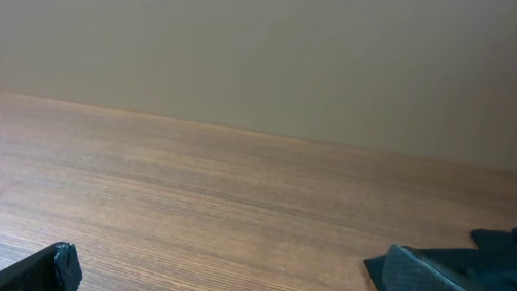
Operator: how far to the cloth at column 515, row 263 from the fingertips
(Unit: cm)
Robot: Approximately 40.0 cm.
